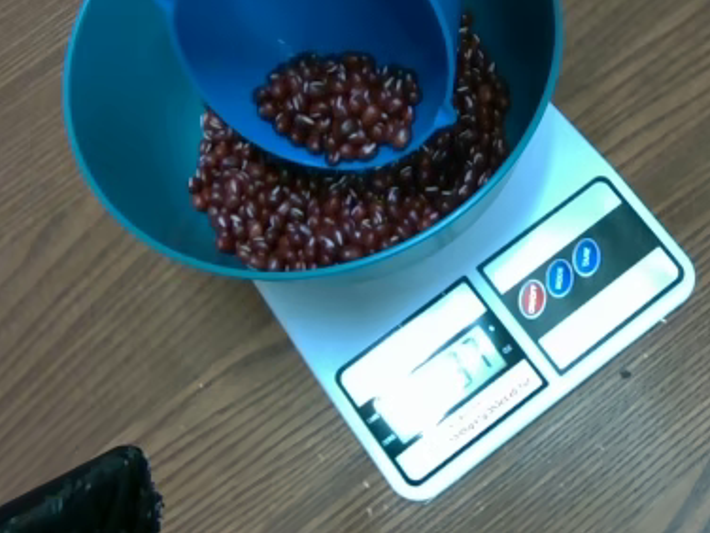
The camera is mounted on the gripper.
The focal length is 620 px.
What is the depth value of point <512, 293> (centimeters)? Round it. Point <512, 293> sits about 25 cm away.
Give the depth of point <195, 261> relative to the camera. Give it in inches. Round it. Somewhere near 8 in.
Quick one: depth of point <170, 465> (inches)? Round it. Around 11 in.
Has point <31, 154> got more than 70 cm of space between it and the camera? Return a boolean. False
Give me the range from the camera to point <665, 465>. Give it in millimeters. 229 mm from the camera.
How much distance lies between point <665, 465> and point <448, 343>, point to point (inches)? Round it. I get 4 in.
